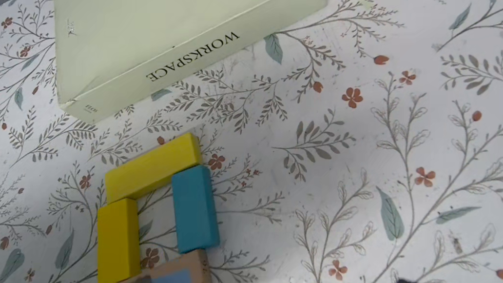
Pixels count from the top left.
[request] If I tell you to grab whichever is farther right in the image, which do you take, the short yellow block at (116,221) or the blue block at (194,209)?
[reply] The blue block.
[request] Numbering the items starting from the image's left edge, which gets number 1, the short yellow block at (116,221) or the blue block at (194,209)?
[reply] The short yellow block.
